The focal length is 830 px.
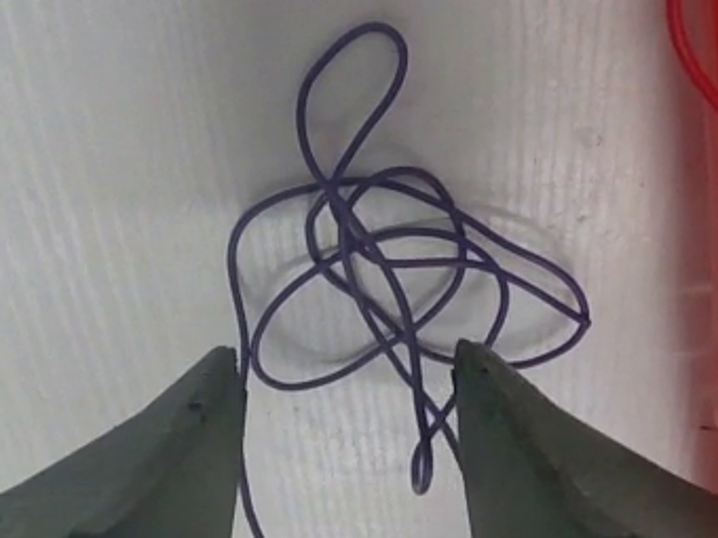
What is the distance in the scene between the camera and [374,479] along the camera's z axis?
213 millimetres

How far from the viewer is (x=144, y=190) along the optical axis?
0.574 ft

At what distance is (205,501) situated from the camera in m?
0.11

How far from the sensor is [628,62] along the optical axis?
159 millimetres

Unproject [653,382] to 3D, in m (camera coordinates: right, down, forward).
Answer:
(0.070, 0.027, 0.196)

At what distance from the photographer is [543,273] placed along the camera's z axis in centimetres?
18.3

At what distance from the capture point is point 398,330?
190 millimetres

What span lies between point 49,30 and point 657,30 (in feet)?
0.39

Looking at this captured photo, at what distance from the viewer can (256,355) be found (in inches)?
7.55

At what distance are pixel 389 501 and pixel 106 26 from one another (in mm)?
135

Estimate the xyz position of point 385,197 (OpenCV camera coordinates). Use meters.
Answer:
(0.006, -0.015, 0.175)

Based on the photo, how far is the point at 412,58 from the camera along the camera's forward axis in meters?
0.16

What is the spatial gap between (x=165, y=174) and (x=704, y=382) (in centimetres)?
13.3

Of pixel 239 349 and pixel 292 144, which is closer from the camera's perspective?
pixel 292 144

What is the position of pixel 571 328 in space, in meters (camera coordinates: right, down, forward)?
(0.049, 0.014, 0.189)

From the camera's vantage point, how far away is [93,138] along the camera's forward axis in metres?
0.17

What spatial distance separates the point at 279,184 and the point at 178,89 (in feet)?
0.09

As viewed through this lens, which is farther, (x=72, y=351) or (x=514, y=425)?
(x=72, y=351)

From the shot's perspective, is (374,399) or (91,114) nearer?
(91,114)

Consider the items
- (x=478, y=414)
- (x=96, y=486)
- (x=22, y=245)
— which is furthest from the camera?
(x=22, y=245)

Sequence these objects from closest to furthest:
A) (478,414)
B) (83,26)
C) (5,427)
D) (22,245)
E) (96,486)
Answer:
(96,486) → (478,414) → (83,26) → (22,245) → (5,427)

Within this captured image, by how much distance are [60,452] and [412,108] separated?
12.7cm
